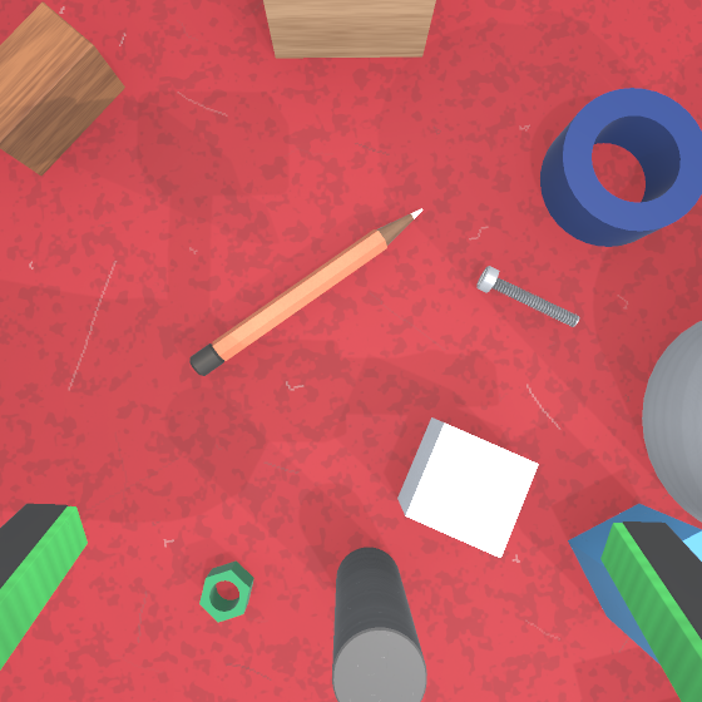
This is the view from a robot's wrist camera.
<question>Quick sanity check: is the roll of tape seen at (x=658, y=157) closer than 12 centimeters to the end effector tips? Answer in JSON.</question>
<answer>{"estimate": false}</answer>
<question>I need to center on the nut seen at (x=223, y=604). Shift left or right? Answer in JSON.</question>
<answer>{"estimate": "left"}</answer>
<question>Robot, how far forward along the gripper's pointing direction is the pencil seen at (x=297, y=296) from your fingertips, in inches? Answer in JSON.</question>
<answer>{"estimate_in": 4}</answer>
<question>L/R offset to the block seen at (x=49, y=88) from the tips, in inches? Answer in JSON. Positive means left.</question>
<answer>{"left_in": 4}</answer>
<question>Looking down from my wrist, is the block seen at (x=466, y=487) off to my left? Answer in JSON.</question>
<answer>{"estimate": false}</answer>
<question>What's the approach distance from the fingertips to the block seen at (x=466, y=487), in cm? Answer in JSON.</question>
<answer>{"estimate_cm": 5}</answer>
